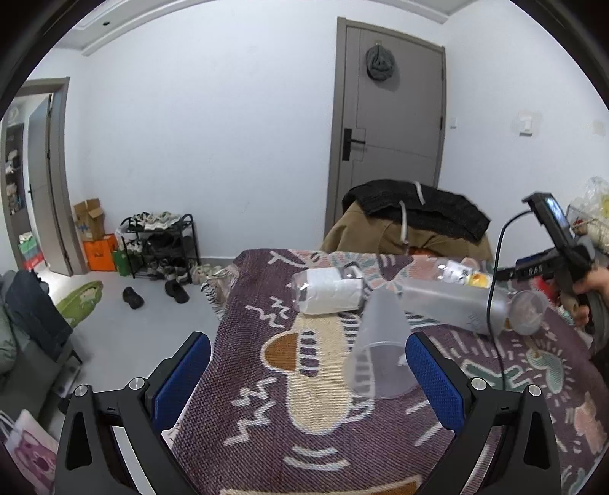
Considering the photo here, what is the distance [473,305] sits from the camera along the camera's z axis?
293 mm

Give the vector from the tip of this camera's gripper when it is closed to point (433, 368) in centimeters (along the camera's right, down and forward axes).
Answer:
(5.2, 0.7, -5.2)

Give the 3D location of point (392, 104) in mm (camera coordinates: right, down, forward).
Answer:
(612, -1142, 1308)

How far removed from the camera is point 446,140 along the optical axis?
4.543ft

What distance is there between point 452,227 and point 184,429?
2.595 feet

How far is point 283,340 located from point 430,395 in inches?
9.83

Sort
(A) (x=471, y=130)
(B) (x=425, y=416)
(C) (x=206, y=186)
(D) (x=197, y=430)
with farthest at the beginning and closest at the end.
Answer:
(C) (x=206, y=186) > (A) (x=471, y=130) > (B) (x=425, y=416) > (D) (x=197, y=430)

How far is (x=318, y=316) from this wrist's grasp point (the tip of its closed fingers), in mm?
227

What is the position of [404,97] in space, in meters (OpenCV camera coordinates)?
(0.713, -1.214, 1.273)

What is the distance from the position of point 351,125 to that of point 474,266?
1.336m

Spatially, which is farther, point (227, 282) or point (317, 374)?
point (227, 282)

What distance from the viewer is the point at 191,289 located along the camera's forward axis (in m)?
1.610

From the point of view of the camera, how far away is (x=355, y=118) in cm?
137.0

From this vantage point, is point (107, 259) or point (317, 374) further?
point (107, 259)

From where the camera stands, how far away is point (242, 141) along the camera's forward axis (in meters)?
1.427

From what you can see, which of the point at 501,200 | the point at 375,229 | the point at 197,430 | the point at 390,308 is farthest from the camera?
the point at 501,200

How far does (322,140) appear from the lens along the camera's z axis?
1.455 m

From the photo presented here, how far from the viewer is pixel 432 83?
1.195 meters

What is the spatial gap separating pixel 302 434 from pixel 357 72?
1.839 meters

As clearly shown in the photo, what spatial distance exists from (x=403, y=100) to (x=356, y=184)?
29.99 inches

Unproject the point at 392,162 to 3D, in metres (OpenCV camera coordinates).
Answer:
(0.635, -0.750, 1.527)

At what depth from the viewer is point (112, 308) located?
4.242 feet

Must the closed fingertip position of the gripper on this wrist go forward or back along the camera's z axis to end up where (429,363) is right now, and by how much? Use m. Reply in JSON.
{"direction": "back", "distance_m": 0.049}

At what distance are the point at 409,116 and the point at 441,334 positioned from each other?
1.670 metres

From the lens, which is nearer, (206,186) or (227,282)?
(227,282)

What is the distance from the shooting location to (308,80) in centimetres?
123.3

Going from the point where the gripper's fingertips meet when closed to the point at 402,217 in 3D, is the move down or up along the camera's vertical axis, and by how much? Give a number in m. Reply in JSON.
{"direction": "up", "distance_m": 0.177}
